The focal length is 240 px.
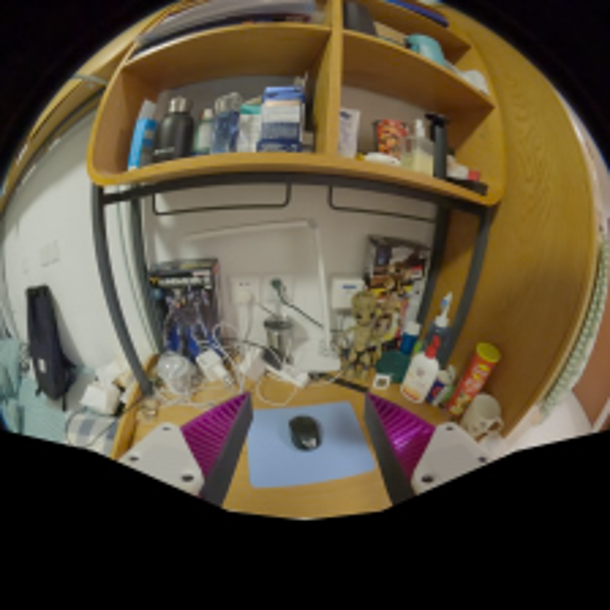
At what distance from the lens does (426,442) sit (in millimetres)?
85

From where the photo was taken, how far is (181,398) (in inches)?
21.34

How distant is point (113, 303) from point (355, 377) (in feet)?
2.19

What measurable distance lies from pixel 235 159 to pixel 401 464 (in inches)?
14.08

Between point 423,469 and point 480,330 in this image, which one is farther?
point 480,330

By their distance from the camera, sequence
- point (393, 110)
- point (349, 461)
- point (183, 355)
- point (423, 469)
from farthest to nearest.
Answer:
point (183, 355) > point (393, 110) > point (349, 461) > point (423, 469)

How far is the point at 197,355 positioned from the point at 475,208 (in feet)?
2.95

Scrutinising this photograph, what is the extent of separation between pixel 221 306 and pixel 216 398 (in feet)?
0.87

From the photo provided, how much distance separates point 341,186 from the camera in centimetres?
45.5

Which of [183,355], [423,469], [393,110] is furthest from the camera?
[183,355]

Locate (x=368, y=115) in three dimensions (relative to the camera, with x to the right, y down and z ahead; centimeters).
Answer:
(17.0, -50.6, 46.9)

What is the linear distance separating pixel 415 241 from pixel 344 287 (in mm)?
281

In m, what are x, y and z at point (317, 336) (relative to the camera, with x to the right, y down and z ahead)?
(0.039, 0.106, 0.788)

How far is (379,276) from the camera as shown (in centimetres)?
63.9

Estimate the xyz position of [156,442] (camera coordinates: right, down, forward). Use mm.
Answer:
(-68, 63, 78)

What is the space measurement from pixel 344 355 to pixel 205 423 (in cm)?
62.3

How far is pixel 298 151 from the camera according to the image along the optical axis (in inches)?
11.94

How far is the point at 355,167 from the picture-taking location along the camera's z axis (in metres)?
0.31

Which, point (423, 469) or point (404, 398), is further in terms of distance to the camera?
point (404, 398)

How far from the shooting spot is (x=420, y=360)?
52.5 centimetres

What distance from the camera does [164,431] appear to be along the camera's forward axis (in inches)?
3.49

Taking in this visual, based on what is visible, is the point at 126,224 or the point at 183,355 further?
the point at 183,355

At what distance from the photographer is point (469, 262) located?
55.1 centimetres
